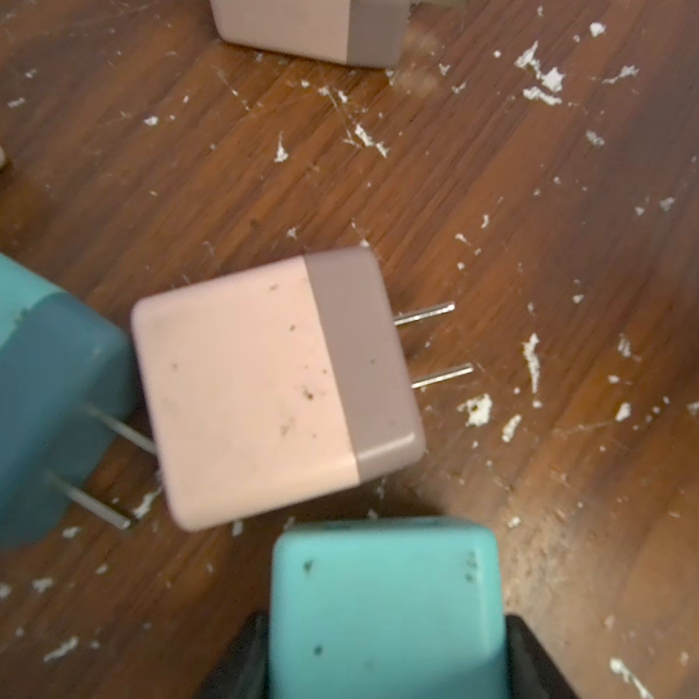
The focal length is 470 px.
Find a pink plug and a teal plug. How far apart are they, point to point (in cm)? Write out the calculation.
Pink plug: pixel (275, 384), depth ≈ 8.1 cm
Teal plug: pixel (384, 632), depth ≈ 7.2 cm
Gap across the image ≈ 3.9 cm
Depth gap = 8.1 - 7.2 = 0.9 cm
Straight-line distance = √(gap across the image² + depth gap²) = √(3.9² + 0.9²) = 4.0 cm
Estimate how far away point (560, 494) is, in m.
0.114
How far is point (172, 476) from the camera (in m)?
0.077
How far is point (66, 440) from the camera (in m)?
0.081
